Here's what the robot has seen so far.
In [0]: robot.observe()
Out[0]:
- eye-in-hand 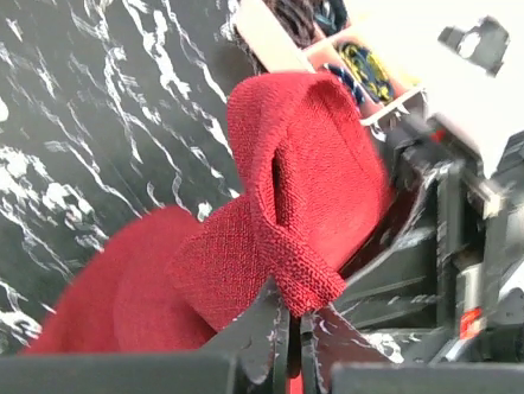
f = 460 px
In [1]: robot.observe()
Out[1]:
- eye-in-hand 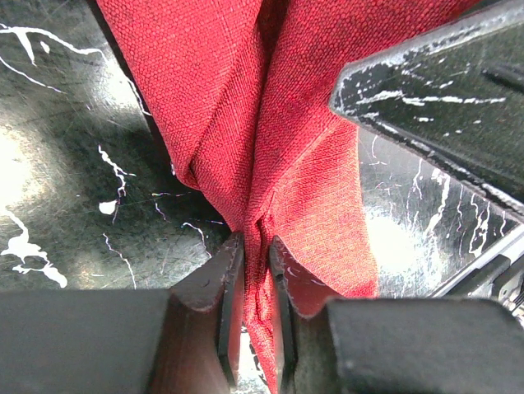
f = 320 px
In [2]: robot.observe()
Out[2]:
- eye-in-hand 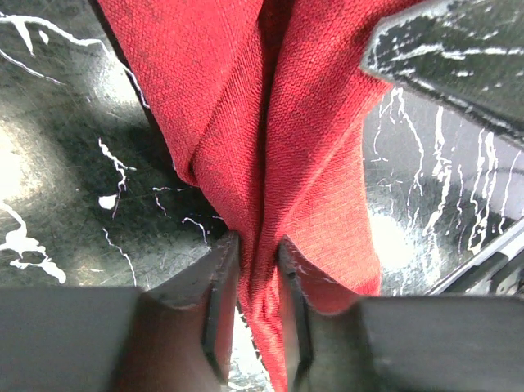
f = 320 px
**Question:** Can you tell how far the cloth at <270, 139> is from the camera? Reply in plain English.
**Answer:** Maybe 0.114 m.

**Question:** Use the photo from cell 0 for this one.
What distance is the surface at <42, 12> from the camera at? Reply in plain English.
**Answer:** Estimated at 0.559 m.

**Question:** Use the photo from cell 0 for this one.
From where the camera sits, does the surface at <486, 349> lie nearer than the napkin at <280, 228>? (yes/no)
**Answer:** No.

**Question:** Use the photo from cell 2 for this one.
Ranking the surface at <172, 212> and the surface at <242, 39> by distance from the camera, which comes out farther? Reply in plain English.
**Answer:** The surface at <172, 212> lies farther out.

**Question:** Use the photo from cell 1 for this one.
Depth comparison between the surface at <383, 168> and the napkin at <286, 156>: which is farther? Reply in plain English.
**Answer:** the surface at <383, 168>

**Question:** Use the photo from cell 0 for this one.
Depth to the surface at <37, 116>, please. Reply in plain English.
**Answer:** Maybe 0.518 m.

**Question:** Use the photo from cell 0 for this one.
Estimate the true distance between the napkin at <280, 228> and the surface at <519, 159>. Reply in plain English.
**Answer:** Around 0.145 m, point to point.

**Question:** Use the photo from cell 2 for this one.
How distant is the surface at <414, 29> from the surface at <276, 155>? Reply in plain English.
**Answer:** Just about 0.056 m.

